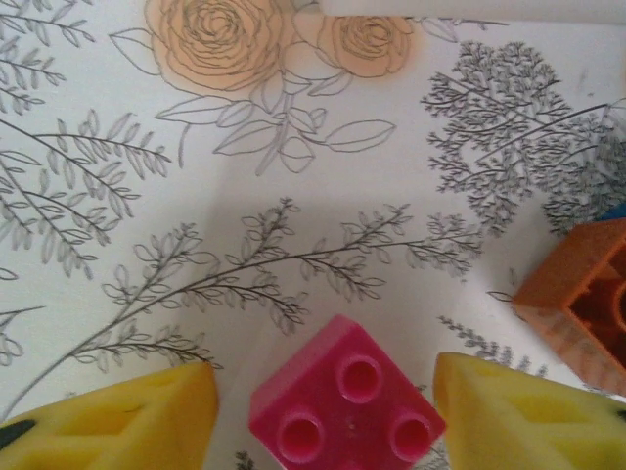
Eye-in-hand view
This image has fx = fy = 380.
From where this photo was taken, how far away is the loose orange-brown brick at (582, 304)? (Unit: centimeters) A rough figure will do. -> 9
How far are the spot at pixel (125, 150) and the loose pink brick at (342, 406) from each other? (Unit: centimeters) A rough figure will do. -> 8
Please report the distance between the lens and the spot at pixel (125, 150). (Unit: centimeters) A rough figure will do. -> 10
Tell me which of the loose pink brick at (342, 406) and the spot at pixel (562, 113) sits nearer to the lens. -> loose pink brick at (342, 406)
